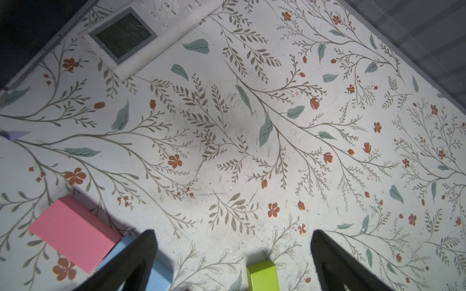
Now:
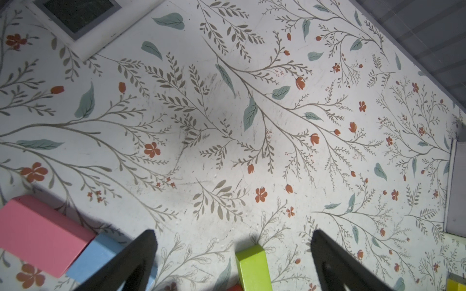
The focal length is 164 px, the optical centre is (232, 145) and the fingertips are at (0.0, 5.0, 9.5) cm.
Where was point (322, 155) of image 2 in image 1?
[335, 174]
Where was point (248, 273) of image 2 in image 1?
[259, 287]
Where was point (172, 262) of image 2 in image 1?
[187, 268]
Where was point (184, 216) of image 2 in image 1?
[200, 226]
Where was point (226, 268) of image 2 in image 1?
[237, 280]
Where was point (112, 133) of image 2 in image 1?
[141, 144]
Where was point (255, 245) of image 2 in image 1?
[266, 260]
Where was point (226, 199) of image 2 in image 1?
[240, 212]
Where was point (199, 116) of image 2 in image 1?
[218, 132]
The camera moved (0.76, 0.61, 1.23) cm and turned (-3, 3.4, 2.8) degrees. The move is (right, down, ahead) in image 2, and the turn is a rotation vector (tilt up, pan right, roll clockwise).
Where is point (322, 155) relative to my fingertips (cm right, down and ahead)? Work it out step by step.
Same point in image 1: (335, 174)
Lens distortion: small
Corrected for the turn = (335, 174) rotated by (3, -3.4, -2.8) degrees = (322, 160)
Shift in y = 160 - 155 = 5 px, too small to triangulate
Estimated depth ≈ 22.4 cm
Right of the camera = (x - centre x) * depth / focal length = (322 - 232) * 22.4 / 164 = 12.3 cm
Down from the camera = (y - centre y) * depth / focal length = (155 - 145) * 22.4 / 164 = 1.4 cm
From the fingertips = (right, down, depth) - fingertips = (12.3, 1.4, 22.4) - (0.0, 5.0, 9.5) = (12.3, -3.6, 12.9) cm
Is that point where the fingertips would close? no
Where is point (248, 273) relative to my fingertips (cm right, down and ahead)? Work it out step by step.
Same point in image 1: (259, 287)
Lens distortion: small
Corrected for the turn = (259, 287) rotated by (3, -3.4, -2.8) degrees = (255, 270)
Shift in x = 255 - 248 = 7 px, too small to triangulate
Estimated depth ≈ 16.6 cm
Right of the camera ≈ 1.6 cm
Down from the camera ≈ 12.2 cm
From the fingertips = (right, down, depth) - fingertips = (1.6, 12.2, 16.6) - (0.0, 5.0, 9.5) = (1.6, 7.2, 7.1) cm
Is that point where the fingertips would close? no
